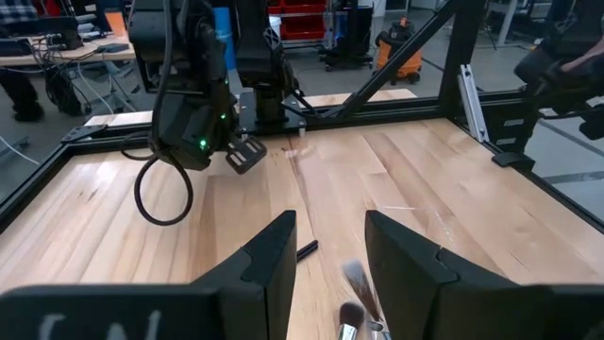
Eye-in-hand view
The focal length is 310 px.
Query: In order to align with the brush at (351, 311), should the arm translate left or right?
Result: right
Query: in the cam frame, jaws up or down toward the brush at (351, 311)
Result: down
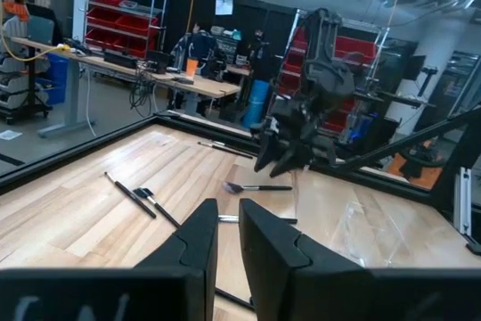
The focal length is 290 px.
Query: In order to align with the brush at (234, 188), should the arm translate left or right?
Result: right
